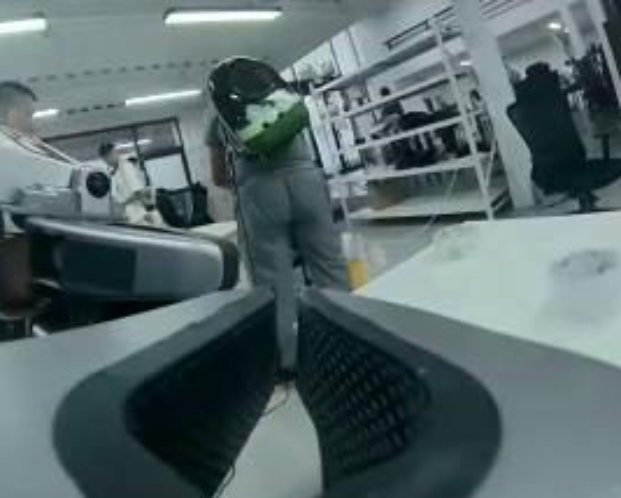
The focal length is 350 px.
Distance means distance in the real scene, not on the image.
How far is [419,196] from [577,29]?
4483 mm

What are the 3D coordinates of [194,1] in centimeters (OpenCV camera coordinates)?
(-95.9, -192.9, 222.4)

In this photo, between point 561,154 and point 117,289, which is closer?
point 117,289

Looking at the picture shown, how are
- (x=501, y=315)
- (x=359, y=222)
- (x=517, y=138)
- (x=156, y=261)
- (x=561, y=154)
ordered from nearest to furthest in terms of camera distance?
(x=156, y=261)
(x=501, y=315)
(x=561, y=154)
(x=517, y=138)
(x=359, y=222)

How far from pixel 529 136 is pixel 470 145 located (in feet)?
2.208

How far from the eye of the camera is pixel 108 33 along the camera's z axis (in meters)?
2.353

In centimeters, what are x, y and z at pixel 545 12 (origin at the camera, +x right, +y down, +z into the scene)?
(434.5, -376.1, 459.1)

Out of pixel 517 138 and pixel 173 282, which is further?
pixel 517 138

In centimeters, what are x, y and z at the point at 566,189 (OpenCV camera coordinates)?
(143.1, -22.9, 174.8)

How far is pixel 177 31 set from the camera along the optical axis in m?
2.754

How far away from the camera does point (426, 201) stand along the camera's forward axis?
351.2cm

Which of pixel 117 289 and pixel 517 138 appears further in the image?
pixel 517 138

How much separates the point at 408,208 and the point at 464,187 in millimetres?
618

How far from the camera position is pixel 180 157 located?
4.337 m

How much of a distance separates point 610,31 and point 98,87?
5834mm

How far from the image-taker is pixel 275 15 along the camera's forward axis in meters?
2.397

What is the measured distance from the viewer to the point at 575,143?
1847mm

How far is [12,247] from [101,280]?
0.063m

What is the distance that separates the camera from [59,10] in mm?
1664

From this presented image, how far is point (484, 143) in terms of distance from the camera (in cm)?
299.9

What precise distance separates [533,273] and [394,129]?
299.9 cm

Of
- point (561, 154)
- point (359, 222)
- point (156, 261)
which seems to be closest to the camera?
point (156, 261)

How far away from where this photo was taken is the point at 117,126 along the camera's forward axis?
3.889m
